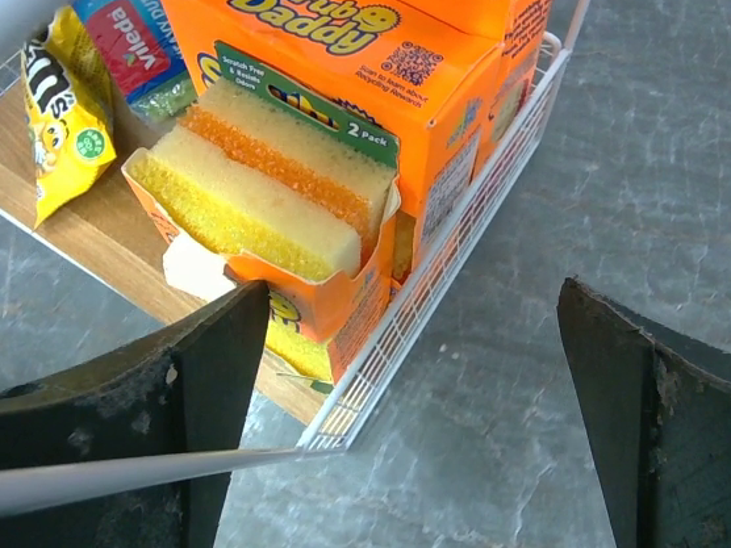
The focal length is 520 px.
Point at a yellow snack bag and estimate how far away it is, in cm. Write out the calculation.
Position in the image: (62, 67)
Endpoints: (28, 118), (112, 111)
Span in the image = sqrt((112 - 28)^2 + (118 - 111)^2) = 84 px
Real span ≈ 4.4 cm
Depth = focal length * real span / span in the image = 520 * 4.4 / 84 = 27.2 cm
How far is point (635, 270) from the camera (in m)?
0.269
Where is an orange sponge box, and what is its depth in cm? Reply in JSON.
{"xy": [418, 75], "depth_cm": 13.0}
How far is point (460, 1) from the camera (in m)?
0.138
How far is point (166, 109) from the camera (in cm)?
23.0
